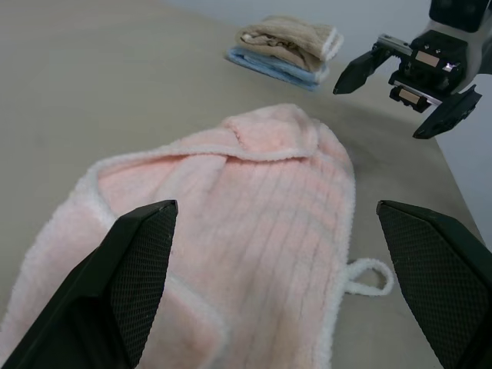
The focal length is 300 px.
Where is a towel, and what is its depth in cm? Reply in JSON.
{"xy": [306, 45], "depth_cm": 44.8}
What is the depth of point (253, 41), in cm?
46.9
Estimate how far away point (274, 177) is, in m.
0.261
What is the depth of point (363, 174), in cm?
31.5
